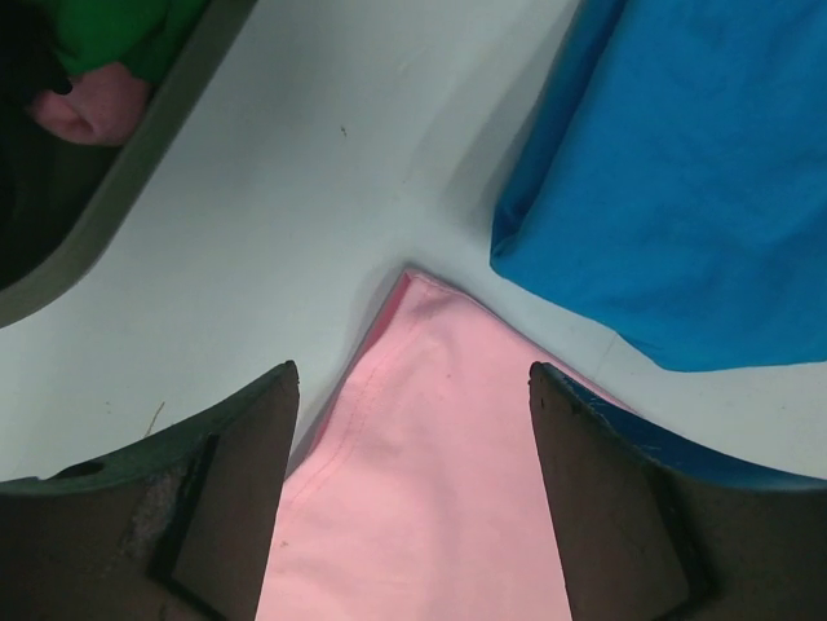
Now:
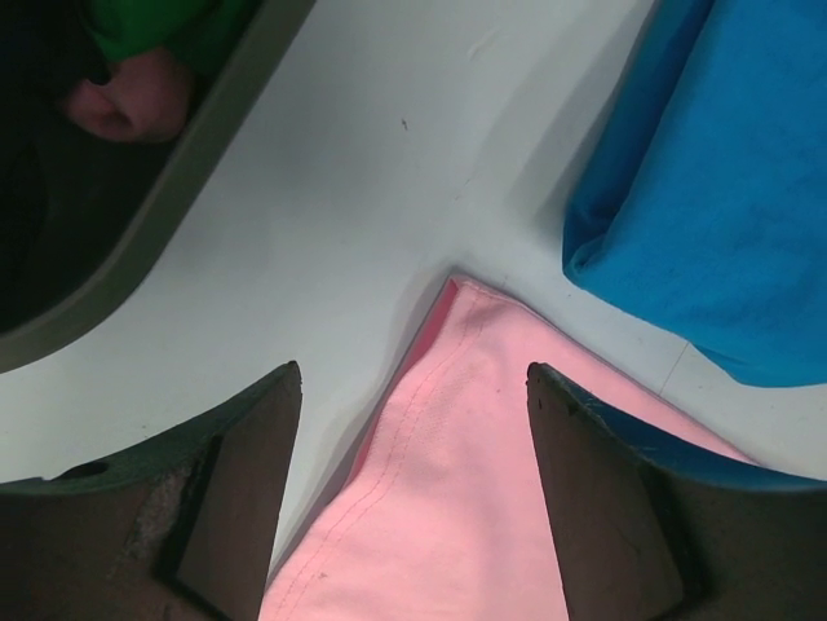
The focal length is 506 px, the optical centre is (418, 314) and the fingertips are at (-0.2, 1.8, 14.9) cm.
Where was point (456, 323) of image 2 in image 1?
[407, 312]
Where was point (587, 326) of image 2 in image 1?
[525, 317]
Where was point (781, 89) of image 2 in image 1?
[680, 101]
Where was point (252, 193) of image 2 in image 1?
[206, 189]
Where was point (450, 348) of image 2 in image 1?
[402, 335]
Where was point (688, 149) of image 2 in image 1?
[591, 153]
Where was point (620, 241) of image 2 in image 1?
[533, 234]
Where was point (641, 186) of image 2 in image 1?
[548, 186]
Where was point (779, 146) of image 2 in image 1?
[682, 152]
